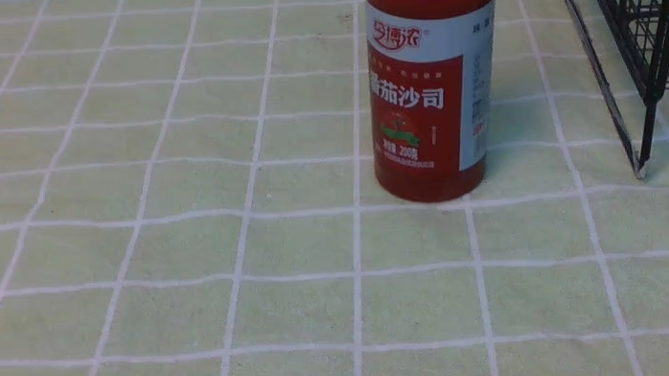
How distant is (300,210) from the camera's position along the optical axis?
0.370 m

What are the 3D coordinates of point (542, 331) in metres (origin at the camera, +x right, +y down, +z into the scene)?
(0.075, 0.051, 0.305)

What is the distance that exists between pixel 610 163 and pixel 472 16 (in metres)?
0.106

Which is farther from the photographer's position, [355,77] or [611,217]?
[355,77]

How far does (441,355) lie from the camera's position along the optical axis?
30.0 cm

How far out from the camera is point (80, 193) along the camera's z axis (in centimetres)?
39.1

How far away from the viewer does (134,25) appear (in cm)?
51.7

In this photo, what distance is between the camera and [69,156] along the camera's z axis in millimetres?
415

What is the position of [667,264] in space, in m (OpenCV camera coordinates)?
(0.128, 0.029, 0.327)

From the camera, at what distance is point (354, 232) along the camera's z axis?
35.6cm

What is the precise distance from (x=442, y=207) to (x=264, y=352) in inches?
4.11

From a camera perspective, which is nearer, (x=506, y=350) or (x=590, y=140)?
(x=506, y=350)

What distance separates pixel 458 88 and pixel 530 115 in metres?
0.089

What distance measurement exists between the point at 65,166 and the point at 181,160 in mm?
53

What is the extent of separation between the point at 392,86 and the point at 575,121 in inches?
4.46

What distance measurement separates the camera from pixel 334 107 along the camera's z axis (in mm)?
432

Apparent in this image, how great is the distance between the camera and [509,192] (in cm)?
36.9

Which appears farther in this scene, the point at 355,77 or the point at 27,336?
the point at 355,77

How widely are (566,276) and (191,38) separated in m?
0.269

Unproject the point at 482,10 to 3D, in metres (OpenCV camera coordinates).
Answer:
(0.055, -0.065, 0.324)

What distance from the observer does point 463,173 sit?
0.363 metres
